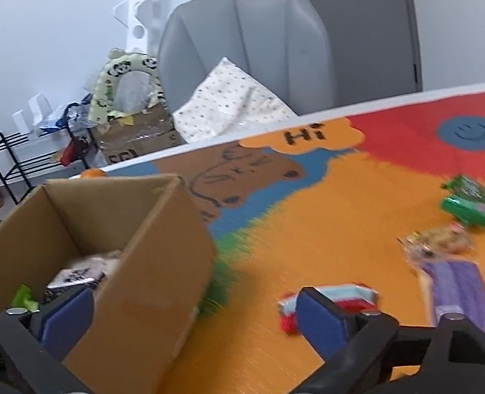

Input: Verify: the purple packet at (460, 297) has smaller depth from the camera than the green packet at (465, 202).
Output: yes
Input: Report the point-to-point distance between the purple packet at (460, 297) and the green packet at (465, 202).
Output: Roughly 10.4cm.
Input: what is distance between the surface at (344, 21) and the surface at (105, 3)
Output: 120.8cm or so.
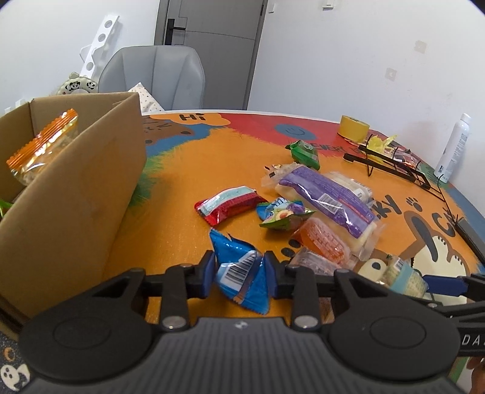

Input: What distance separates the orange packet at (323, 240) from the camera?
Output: 18.4cm from the camera.
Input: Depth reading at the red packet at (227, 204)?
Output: The camera is 20.8cm from the red packet at (227, 204).
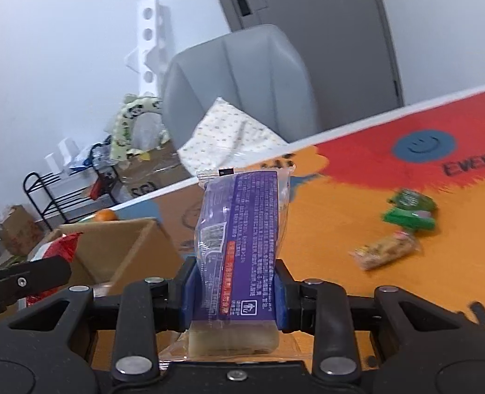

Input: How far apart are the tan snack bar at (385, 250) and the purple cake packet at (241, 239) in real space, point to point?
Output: Best guess: 20.4cm.
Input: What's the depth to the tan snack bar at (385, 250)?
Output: About 29.7cm from the camera.
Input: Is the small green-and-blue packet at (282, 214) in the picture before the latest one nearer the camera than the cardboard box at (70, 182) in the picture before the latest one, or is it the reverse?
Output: The cardboard box, I think.
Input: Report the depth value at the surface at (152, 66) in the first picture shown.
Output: 156.2cm.
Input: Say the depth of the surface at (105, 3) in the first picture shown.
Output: The camera is 169.4cm from the surface at (105, 3) in the first picture shown.
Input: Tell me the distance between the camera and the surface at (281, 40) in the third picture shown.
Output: I'd estimate 96.3cm.
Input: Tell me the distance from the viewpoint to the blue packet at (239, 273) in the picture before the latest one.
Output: The blue packet at (239, 273) in the picture before the latest one sits about 13.8cm away.
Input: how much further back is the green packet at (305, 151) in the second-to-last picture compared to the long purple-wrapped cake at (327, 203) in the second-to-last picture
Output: Roughly 9.7cm.
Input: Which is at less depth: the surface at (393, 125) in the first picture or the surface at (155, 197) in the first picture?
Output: The surface at (155, 197) in the first picture, I think.
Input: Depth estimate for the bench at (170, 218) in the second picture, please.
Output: Estimated at 20.6cm.
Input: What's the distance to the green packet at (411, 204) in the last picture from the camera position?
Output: 30.5cm.
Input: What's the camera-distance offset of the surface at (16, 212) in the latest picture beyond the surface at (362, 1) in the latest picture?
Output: About 54.8cm further away.
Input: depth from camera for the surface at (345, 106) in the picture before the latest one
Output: The depth is 97.3cm.
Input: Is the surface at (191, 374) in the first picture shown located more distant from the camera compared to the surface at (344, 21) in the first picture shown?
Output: no
